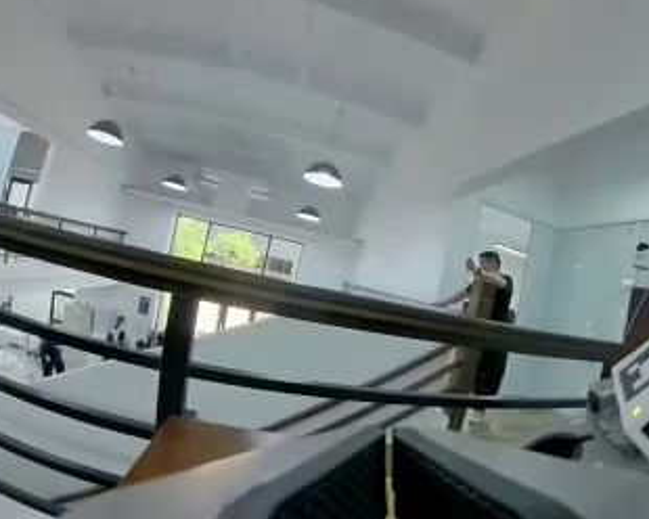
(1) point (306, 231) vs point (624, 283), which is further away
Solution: point (306, 231)
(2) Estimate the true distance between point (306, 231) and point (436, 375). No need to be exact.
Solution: 13 ft
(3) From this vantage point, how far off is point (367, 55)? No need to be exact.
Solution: 10 ft
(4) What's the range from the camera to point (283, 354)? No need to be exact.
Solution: 7 ft
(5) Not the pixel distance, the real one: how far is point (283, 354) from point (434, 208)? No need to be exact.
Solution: 8 ft
